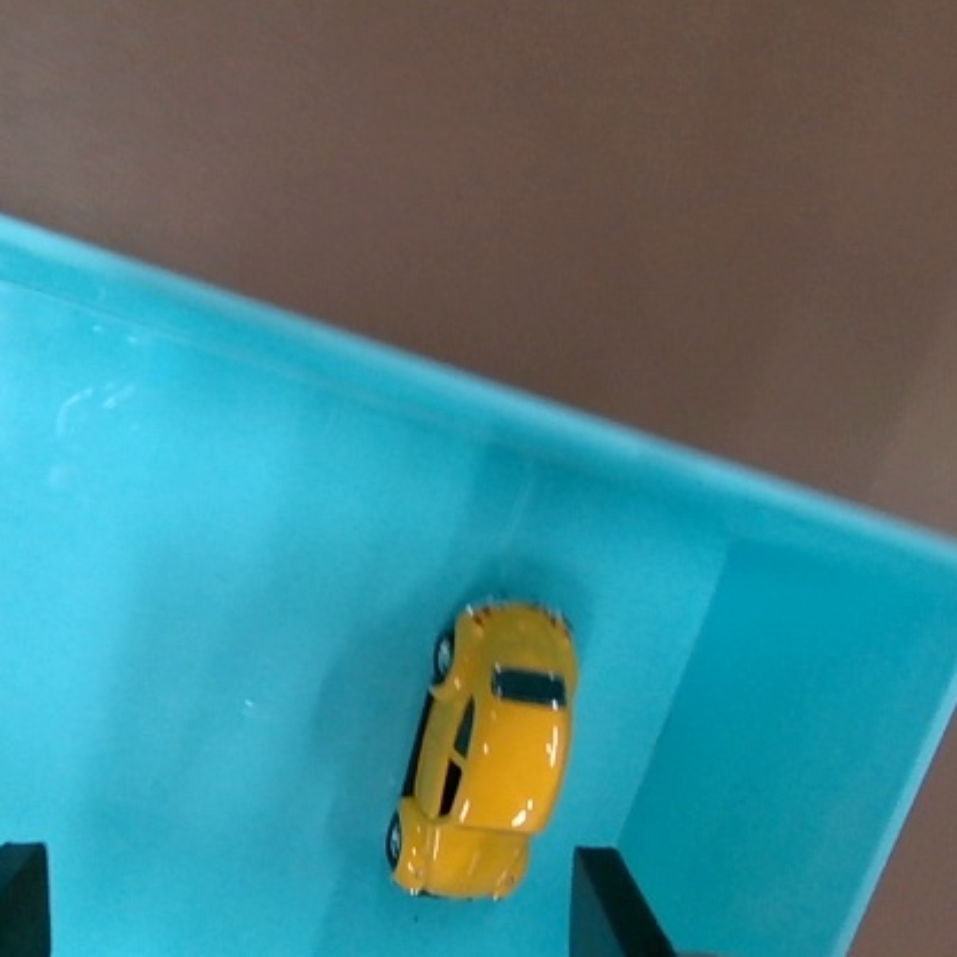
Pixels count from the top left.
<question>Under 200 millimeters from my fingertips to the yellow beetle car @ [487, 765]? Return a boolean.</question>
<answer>True</answer>
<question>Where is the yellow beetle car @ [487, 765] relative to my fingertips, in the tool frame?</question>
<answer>Right 46 millimeters / down 20 millimeters / forward 108 millimeters</answer>
